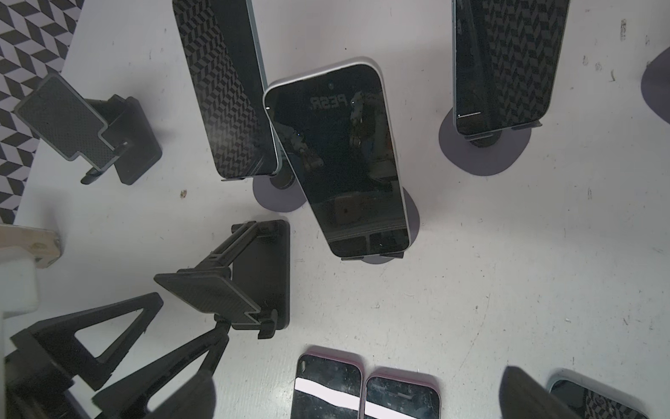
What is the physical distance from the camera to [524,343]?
24.0 cm

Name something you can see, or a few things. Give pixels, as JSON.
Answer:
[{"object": "empty black stand", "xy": [248, 276]}]

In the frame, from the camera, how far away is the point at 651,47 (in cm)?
26.1

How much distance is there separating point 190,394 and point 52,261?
51.4cm

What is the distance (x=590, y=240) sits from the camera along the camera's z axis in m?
0.242

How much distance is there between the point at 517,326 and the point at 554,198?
4.54 inches

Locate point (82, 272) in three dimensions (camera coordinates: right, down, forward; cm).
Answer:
(-35.5, 8.4, 41.4)

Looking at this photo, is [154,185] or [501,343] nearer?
[501,343]

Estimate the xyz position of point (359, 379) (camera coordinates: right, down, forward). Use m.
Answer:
(0.024, 0.153, 0.267)

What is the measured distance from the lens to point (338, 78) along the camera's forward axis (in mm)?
155

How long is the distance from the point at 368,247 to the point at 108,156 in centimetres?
34.4

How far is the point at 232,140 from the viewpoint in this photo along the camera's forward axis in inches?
10.69

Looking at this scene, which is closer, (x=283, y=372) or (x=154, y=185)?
(x=283, y=372)

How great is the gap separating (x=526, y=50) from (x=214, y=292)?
290mm

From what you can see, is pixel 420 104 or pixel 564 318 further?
pixel 420 104

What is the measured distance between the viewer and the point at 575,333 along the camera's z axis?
23.0cm

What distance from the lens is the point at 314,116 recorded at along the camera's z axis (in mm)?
168

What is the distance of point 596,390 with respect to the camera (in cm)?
21.8
